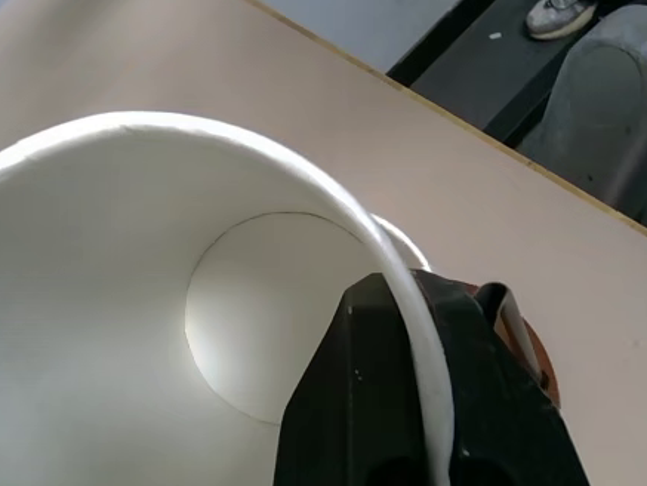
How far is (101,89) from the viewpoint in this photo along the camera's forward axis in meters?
0.412

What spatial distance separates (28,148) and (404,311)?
45mm

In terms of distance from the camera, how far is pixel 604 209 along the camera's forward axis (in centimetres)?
24.6

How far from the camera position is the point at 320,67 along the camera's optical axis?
0.341 m

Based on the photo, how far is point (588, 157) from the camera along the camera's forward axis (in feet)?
1.377

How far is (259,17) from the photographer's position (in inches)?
14.92

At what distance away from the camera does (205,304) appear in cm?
13.6

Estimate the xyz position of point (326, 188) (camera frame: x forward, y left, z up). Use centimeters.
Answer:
(6.4, 0.0, 0.6)

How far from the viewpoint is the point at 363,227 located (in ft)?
0.212

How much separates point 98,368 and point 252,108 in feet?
0.846

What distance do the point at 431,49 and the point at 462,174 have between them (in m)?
0.863

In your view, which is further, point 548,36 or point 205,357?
point 548,36

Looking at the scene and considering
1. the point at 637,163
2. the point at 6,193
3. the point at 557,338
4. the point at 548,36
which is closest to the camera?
the point at 6,193

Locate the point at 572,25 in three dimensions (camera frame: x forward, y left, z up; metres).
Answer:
(1.025, -0.443, 0.386)

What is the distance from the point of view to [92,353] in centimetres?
11.2

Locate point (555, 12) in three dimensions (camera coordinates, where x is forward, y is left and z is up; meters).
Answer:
(1.044, -0.421, 0.418)

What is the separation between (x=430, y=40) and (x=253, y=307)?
102.6cm

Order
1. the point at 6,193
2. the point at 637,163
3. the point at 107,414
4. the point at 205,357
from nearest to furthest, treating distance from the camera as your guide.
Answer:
the point at 6,193, the point at 107,414, the point at 205,357, the point at 637,163

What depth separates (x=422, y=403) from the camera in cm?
6.1

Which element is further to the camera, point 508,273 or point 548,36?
point 548,36

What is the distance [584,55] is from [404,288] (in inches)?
15.77
